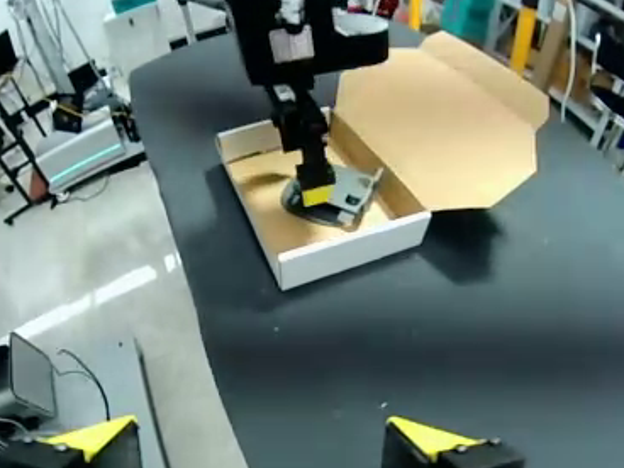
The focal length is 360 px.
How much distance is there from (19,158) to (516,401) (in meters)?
3.013

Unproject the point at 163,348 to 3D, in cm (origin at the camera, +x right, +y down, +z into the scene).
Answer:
(-47.1, 36.1, 102.2)

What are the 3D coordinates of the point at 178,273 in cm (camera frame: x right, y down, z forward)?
(-48.2, 13.9, 122.4)

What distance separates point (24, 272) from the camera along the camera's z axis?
1251 millimetres

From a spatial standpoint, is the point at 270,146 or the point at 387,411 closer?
the point at 387,411

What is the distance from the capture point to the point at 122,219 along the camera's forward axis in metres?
1.429

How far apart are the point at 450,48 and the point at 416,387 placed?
37.0 centimetres

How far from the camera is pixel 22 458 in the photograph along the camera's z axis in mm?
46

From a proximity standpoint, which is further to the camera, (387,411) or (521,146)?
(521,146)

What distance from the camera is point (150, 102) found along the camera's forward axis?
0.554 m

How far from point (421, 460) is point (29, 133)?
128.80 inches

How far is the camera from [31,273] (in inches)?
49.02

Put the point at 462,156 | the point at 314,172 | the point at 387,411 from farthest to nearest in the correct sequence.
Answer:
the point at 462,156 > the point at 314,172 > the point at 387,411

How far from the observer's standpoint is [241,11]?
0.190 m

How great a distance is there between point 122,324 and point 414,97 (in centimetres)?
115.0

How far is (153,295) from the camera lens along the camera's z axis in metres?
1.161

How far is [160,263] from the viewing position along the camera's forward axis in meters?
1.260

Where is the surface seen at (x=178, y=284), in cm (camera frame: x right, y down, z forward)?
(-47.2, 17.3, 119.4)

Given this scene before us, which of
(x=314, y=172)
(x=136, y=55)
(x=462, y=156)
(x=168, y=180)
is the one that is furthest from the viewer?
(x=136, y=55)

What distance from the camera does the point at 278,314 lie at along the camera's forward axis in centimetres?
28.5

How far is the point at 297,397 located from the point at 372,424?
0.194 ft

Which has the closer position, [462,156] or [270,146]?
[462,156]

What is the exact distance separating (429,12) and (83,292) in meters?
3.466
